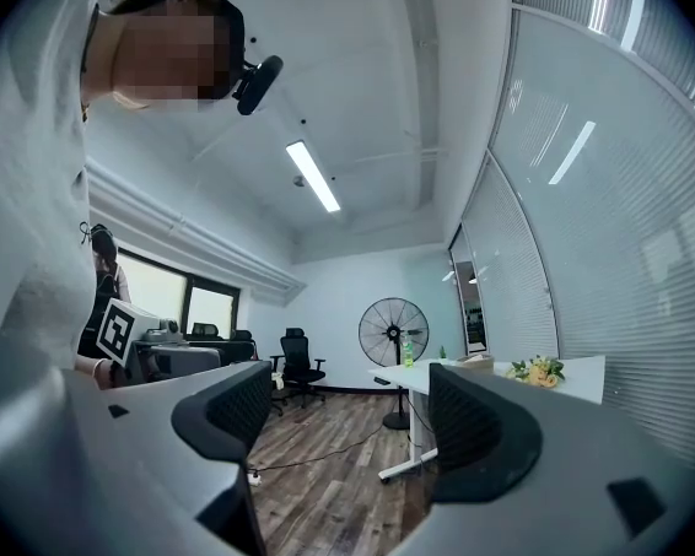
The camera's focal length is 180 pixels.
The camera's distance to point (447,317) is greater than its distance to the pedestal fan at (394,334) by 0.7 metres.
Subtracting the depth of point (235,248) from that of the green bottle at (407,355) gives -0.9 metres.
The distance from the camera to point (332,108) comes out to 1.7 metres.
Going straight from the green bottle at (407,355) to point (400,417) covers 1.2 metres.
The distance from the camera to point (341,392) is 2.9 metres.
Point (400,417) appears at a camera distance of 1.8 metres.
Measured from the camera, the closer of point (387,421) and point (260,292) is point (387,421).
